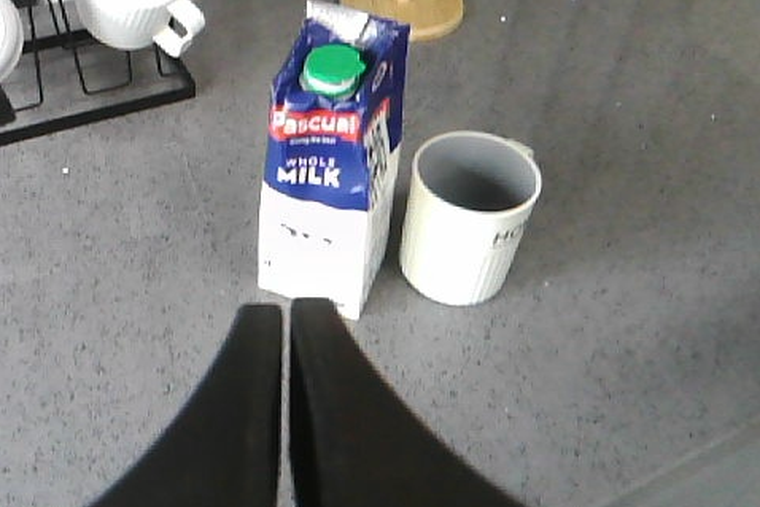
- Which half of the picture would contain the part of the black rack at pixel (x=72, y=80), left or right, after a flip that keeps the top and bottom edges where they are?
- right
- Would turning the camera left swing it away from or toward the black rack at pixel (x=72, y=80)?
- toward
